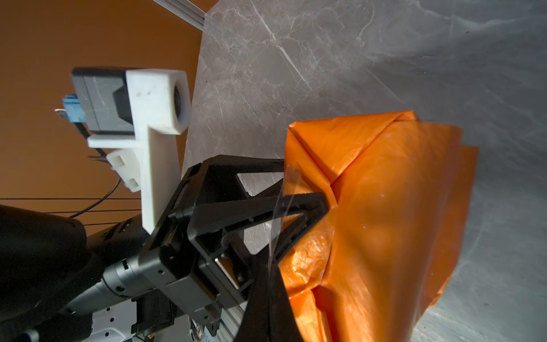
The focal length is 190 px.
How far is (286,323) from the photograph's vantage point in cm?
6.1

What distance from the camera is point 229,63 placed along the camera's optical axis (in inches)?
19.57

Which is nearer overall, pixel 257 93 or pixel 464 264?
pixel 464 264

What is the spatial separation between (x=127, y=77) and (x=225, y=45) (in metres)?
0.513

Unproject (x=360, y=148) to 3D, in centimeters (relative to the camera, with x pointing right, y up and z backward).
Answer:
(5.1, 0.9, -10.5)

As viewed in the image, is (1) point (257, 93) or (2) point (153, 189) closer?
(2) point (153, 189)

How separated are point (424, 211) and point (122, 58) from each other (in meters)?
0.759

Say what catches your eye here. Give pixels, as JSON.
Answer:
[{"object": "clear tape strip", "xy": [279, 219]}]

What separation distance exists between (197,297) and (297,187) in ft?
0.280

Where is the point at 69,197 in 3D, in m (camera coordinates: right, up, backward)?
(-0.544, -0.084, -0.527)

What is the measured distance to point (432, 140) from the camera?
8.9 centimetres

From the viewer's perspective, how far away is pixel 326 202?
0.389 ft

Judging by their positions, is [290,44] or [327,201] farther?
[290,44]

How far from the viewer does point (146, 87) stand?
0.304 feet

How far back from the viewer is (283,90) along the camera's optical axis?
344mm

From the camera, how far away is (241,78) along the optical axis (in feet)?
1.476

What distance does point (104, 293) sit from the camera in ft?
0.437
